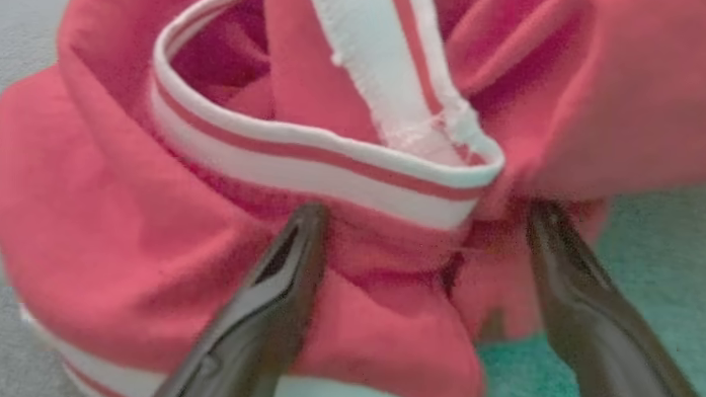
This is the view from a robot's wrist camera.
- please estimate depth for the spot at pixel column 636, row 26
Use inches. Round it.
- It's 3 inches away.
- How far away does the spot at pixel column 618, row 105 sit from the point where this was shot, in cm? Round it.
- Close to 7 centimeters.
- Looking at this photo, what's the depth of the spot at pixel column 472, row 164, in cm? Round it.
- The depth is 8 centimeters.
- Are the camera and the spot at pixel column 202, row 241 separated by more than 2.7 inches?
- Yes.
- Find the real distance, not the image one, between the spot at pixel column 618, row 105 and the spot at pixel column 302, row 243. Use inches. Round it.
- Estimated: 2 inches.
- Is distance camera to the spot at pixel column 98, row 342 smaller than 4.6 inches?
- Yes.
